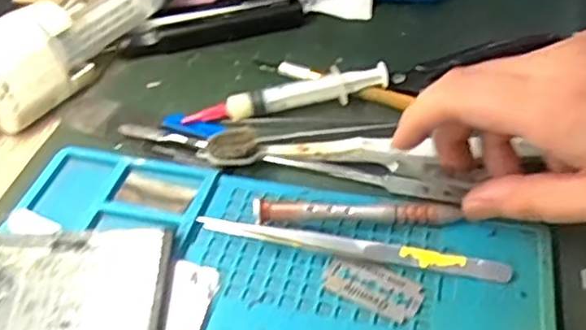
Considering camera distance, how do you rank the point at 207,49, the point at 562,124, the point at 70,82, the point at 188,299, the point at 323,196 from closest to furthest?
1. the point at 562,124
2. the point at 188,299
3. the point at 323,196
4. the point at 70,82
5. the point at 207,49

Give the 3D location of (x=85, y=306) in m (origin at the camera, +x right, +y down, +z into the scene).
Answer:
(-0.084, 0.057, 0.256)

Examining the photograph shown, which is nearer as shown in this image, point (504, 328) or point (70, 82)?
point (504, 328)

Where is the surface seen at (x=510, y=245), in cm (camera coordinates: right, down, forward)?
(9.6, 3.6, 27.8)

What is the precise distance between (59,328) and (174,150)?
11.6 cm

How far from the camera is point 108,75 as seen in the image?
39.4 centimetres

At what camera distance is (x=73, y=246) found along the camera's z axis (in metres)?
0.28

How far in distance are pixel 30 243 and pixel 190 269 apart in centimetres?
7.2

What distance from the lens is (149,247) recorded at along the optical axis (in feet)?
0.91

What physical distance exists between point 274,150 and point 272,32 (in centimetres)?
12.8

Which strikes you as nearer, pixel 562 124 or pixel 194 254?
pixel 562 124

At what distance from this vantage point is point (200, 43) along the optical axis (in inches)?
16.21

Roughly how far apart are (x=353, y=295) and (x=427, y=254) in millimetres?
37

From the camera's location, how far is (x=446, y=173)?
298 millimetres

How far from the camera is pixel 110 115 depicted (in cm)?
36.0

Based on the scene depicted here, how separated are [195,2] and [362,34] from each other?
0.12 meters

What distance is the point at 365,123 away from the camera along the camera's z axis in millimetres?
343

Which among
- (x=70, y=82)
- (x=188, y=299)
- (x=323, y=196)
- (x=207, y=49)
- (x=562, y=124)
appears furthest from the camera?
(x=207, y=49)

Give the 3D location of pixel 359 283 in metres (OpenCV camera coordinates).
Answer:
(0.028, 0.051, 0.270)

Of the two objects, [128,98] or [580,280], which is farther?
[128,98]

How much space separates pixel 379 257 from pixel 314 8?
0.22 m

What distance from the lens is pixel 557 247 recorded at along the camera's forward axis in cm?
27.7

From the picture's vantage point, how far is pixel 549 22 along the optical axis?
0.41 m
